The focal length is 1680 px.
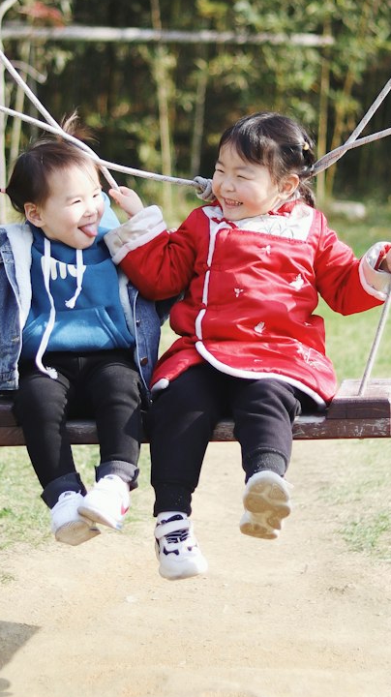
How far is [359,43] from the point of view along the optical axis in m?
8.46

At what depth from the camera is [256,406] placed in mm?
2766

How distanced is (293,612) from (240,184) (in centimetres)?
83

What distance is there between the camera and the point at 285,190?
3.03 meters

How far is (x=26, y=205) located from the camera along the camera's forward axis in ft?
9.88

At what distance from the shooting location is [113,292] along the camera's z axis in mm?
3014

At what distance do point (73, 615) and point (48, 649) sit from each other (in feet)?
0.60

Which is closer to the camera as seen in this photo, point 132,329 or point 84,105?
point 132,329

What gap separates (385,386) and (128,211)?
55 cm

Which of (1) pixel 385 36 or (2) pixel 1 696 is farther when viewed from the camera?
(1) pixel 385 36

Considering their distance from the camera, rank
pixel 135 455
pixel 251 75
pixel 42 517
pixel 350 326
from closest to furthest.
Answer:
pixel 135 455 → pixel 42 517 → pixel 350 326 → pixel 251 75

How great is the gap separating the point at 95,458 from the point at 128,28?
4367 millimetres

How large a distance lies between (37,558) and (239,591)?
47 centimetres

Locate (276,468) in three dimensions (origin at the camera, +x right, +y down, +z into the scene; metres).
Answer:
(0.13, 0.19, 2.66)

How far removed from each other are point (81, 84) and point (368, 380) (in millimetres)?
5676

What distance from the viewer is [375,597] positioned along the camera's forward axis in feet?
10.9

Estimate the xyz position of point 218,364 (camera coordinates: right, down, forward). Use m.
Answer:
(0.04, 0.03, 2.83)

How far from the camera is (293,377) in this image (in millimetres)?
2833

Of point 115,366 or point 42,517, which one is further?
point 42,517

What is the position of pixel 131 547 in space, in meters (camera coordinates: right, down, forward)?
(-0.14, 0.43, 3.67)

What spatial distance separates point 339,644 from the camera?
3055mm

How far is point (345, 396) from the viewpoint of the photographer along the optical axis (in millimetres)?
2866

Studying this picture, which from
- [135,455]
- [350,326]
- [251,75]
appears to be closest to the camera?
[135,455]
